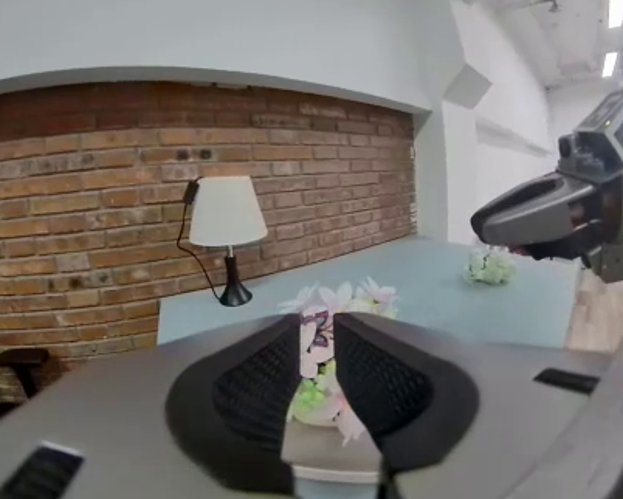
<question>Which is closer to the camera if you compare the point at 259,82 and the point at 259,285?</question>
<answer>The point at 259,82</answer>
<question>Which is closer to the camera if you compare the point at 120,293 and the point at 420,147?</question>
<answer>The point at 120,293</answer>
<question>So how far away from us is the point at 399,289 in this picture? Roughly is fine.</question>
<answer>68 centimetres</answer>
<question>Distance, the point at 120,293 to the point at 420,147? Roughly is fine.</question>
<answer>141 centimetres</answer>
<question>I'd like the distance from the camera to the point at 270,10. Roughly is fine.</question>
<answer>47 centimetres</answer>
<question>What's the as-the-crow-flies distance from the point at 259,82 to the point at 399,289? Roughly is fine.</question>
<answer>76 centimetres</answer>
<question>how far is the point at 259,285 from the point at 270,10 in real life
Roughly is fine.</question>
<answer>89 centimetres</answer>
